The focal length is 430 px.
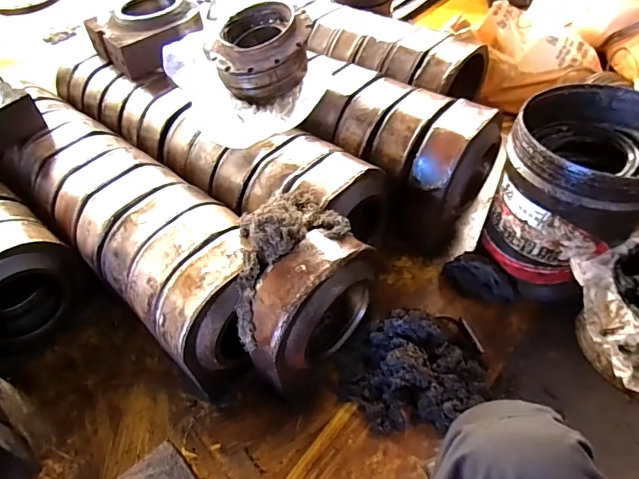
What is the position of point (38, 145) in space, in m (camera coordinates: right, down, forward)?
(-0.710, -0.237, 1.034)

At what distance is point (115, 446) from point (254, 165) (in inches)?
25.51

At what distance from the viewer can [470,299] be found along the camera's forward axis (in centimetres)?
103.4

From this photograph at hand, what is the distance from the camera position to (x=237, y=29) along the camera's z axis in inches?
45.08

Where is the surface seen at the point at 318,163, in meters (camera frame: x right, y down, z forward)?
(-0.005, -0.160, 0.921)

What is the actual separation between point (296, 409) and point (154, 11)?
3.972ft

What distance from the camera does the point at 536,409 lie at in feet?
1.372

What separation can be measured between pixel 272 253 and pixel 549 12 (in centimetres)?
157.2

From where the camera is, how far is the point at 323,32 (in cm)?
136.3

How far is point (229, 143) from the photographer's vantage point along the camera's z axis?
3.216ft

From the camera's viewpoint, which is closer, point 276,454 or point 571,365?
point 276,454

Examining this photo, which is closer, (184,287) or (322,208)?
(184,287)

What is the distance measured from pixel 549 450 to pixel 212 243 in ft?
1.923

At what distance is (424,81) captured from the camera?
1.211m

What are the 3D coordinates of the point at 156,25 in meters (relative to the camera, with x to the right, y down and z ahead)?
(-0.470, -0.613, 1.217)

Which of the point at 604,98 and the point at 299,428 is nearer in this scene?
the point at 299,428

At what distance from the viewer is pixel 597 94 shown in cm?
94.7

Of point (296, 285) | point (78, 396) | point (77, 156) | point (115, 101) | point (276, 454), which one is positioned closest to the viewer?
point (296, 285)

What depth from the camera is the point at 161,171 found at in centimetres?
94.2

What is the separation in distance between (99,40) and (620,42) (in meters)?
1.750

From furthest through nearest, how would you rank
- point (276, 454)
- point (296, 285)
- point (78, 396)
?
1. point (78, 396)
2. point (276, 454)
3. point (296, 285)

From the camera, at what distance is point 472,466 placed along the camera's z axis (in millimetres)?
385

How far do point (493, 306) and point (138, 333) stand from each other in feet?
2.727
